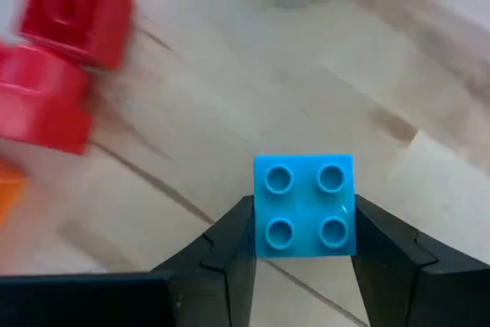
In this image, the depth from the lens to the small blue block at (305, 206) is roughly 9.2 centimeters.
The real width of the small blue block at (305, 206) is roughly 3.1 centimeters.
